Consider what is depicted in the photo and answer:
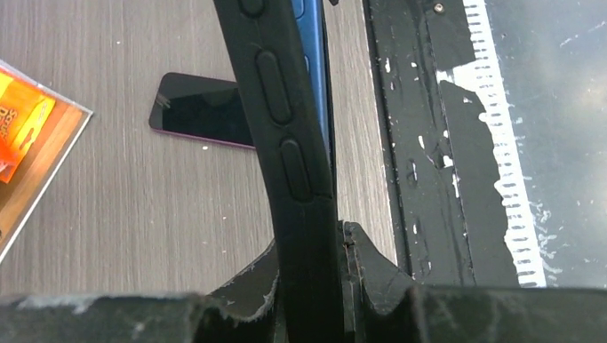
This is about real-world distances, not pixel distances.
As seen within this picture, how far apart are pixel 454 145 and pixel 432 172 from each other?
1.47 inches

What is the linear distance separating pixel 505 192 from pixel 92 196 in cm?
43.8

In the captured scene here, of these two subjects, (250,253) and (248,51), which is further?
(250,253)

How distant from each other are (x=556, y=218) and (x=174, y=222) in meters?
0.392

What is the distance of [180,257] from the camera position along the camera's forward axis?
40.6 cm

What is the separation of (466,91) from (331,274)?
38.5 centimetres

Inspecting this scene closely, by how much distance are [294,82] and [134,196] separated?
41.3 cm

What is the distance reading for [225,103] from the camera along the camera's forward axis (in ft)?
1.408

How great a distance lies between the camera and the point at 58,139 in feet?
1.440

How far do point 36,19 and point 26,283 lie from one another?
31.3cm

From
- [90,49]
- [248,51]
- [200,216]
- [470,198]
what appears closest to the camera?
[248,51]

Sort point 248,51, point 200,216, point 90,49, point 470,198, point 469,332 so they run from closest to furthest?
point 469,332, point 248,51, point 470,198, point 200,216, point 90,49

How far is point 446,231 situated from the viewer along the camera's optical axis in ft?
1.233

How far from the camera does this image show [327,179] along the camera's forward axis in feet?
0.210

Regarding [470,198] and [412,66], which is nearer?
[470,198]

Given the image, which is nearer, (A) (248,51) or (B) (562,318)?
(B) (562,318)

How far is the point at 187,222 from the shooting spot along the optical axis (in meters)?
0.413

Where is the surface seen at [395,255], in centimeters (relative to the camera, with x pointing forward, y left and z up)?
(38.0, -9.3, -8.5)

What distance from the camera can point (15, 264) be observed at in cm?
42.7

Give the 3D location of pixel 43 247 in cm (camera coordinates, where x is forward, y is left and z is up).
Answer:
(42.7, 27.7, -8.2)

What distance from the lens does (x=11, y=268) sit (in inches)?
16.79

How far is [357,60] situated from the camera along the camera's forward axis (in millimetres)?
430

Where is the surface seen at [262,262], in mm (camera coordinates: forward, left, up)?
(100, 10, -24)
